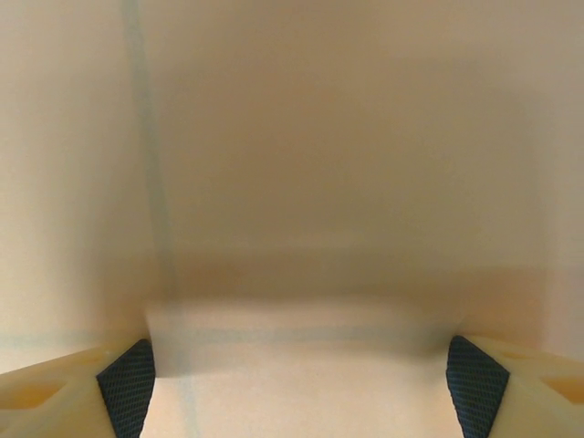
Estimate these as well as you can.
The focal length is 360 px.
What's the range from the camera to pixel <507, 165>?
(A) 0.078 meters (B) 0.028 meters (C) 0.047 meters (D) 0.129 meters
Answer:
A
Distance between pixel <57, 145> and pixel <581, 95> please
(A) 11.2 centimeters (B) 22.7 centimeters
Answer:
A
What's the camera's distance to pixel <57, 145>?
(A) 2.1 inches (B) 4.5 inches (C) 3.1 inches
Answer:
C
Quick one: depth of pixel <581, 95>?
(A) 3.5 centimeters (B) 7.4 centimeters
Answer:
B
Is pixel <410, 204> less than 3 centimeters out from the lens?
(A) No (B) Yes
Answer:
A
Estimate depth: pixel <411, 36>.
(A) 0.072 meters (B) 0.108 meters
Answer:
A
